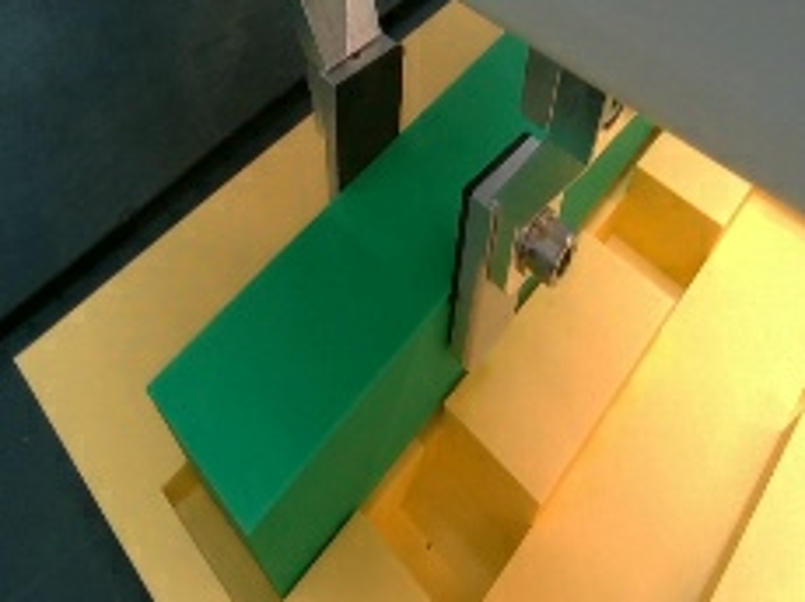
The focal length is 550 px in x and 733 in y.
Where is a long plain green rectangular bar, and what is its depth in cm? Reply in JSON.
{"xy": [295, 404], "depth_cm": 11.3}
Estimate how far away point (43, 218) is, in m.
0.232
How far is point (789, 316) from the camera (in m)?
0.174
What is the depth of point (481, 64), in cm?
15.9
